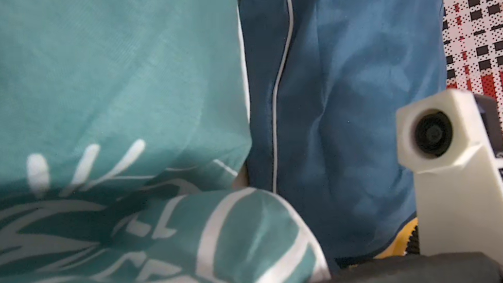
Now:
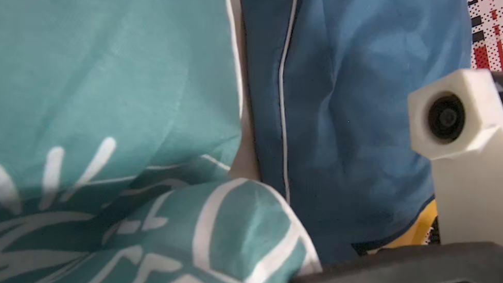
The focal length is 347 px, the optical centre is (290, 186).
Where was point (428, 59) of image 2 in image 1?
[410, 91]
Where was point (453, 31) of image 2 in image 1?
[432, 67]
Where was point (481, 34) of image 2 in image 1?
[452, 72]
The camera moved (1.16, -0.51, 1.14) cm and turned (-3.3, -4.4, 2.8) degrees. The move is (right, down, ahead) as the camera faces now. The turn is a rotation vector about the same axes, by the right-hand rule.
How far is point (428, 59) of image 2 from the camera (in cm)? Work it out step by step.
Same point in image 1: (410, 91)
Lens distortion: small, but non-square pixels can throw off triangulation
Depth by eye ≈ 26.0 cm
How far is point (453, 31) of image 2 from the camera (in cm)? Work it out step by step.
Same point in image 1: (432, 67)
Lens distortion: small, but non-square pixels can throw off triangulation
Depth by eye ≈ 27.7 cm
